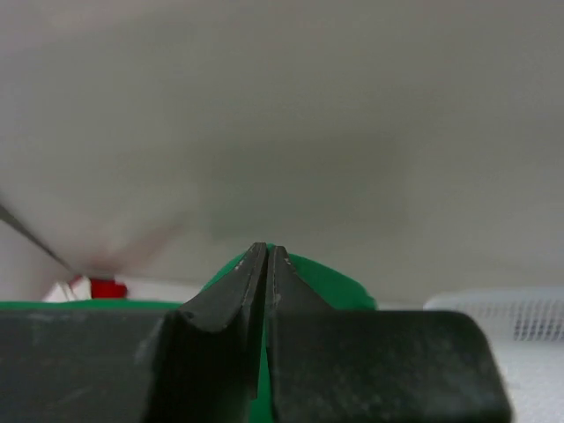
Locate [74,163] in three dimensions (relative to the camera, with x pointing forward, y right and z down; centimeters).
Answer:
(55.7, -33.9, -8.7)

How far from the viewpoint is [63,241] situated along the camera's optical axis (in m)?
0.768

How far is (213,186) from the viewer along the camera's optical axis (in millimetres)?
514

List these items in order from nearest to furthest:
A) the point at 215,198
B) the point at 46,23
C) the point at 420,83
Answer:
the point at 420,83, the point at 46,23, the point at 215,198

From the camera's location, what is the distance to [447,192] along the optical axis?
1.371 feet

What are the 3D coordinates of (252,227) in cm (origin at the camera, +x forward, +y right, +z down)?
(55.7, -4.8, 1.8)

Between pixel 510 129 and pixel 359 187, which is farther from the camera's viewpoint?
pixel 359 187

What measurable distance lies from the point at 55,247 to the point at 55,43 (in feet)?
1.801

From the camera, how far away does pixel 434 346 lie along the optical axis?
3.2cm

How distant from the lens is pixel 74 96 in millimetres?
459

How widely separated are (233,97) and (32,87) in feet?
0.960

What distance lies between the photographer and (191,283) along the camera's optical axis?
0.749 meters

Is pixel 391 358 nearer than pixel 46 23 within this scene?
Yes

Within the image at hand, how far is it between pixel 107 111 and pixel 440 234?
481 mm

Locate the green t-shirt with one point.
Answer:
[330, 286]

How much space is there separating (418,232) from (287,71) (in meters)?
0.274

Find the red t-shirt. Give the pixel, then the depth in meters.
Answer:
(107,288), 0.869 meters

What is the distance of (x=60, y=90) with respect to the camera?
0.457 meters

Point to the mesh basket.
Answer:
(498, 313)

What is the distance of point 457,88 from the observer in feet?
1.092
